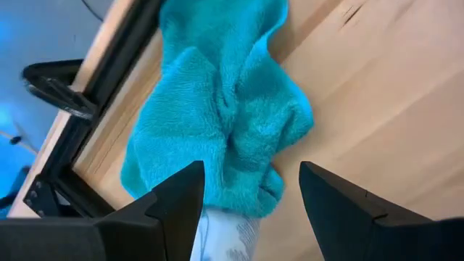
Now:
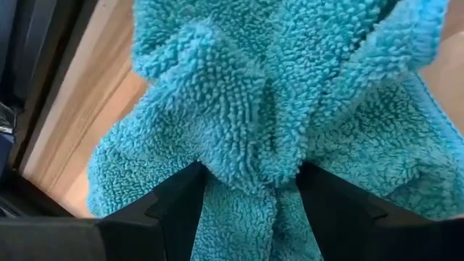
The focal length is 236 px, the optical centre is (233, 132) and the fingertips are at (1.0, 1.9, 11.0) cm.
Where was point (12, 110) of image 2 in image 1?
[91, 107]
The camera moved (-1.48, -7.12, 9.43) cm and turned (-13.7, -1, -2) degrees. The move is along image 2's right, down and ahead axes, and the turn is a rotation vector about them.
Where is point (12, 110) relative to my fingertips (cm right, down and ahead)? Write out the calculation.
Same point in image 1: (91, 107)
Lens distortion: small
Corrected for the turn = (91, 107) rotated by (13.7, 1, 2) degrees = (90, 43)
Parallax in x = 90 - 12 = 78 px
Pixels from centre = 90 - 233 = -143 px
Depth = (focal length * move right - pixels from centre * move ahead) / parallax = (236 * (-1.48) - (-143) * 9.43) / 78 = (-349.28 - (-1348.49)) / 78 = 999.21 / 78 = 12.8 cm
Right of the camera ≈ -12.2 cm
Down from the camera ≈ -1.2 cm
From the fingertips = (right, down, depth) - fingertips = (-12.2, -1.2, 12.8) - (1.0, 1.9, 11.0) = (-13.2, -3.1, 1.8) cm
Between the fingers? no
